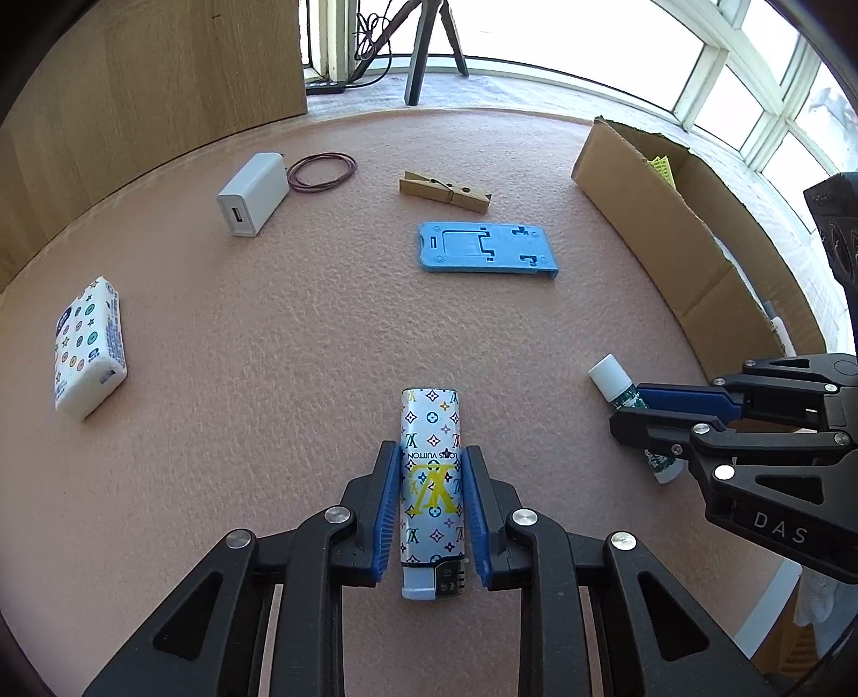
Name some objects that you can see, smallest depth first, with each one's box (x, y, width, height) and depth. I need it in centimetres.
1. white green tube: [588, 354, 99, 130], 13.8 cm
2. white power adapter: [217, 153, 72, 84], 15.1 cm
3. wooden clothespin: [399, 171, 93, 43], 18.9 cm

